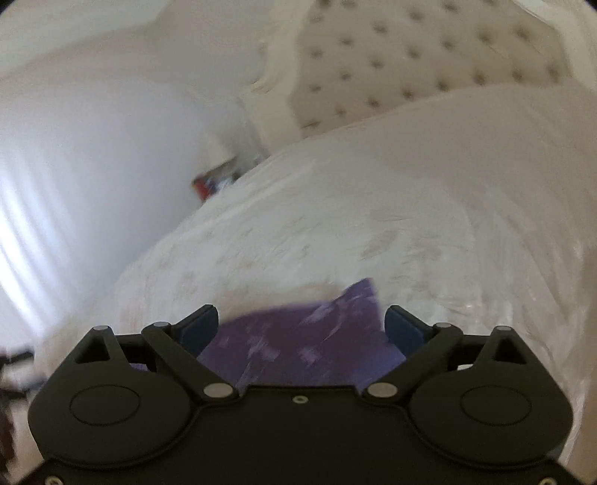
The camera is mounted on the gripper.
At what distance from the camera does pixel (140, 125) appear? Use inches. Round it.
~53 inches.
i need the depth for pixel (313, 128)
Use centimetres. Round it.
~117 centimetres.
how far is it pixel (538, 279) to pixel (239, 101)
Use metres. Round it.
~1.56 metres.
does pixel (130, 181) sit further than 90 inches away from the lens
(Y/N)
N.
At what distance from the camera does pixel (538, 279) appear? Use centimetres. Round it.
~19 centimetres.
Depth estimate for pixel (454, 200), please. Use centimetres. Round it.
~35 centimetres.
